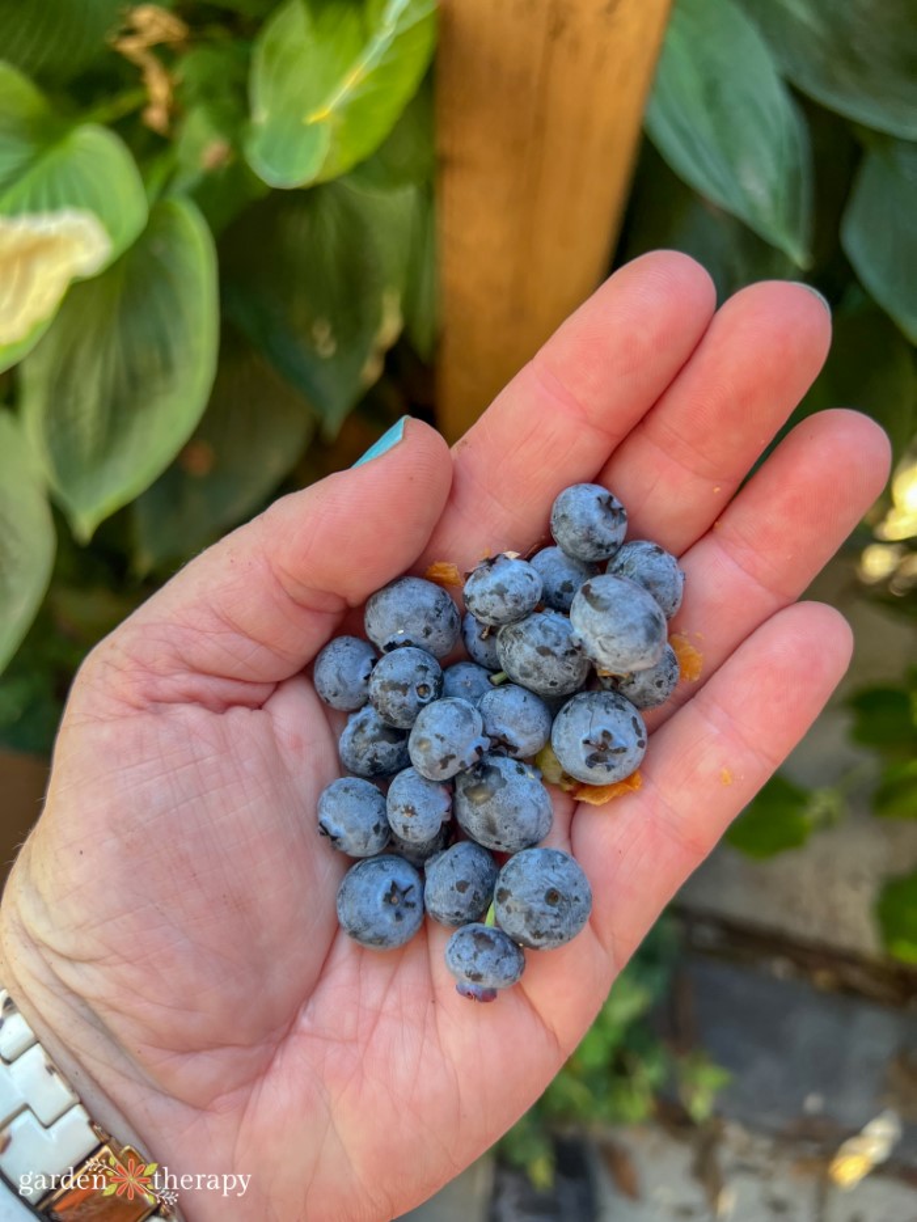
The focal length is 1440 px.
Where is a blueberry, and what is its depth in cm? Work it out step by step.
Position in the image: (541, 899)
Endpoints: (540, 849), (544, 950)
Size in the image = sqrt((544 - 540)**2 + (950 - 849)**2) = 101 px
Physical size ~ 1.4 cm
Distance = focal length * physical size / size in the image = 1440 * 1.4 / 101 = 20.0 cm
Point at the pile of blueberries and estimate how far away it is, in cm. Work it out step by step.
Position in the image: (491, 735)
Endpoints: (389, 947), (605, 491)
Size in the image = sqrt((605 - 389)**2 + (947 - 491)**2) = 505 px
Physical size ~ 7.5 cm
Distance = focal length * physical size / size in the image = 1440 * 7.5 / 505 = 21.4 cm
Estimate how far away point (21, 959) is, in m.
0.212
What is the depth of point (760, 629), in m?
0.230
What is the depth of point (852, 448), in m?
0.224
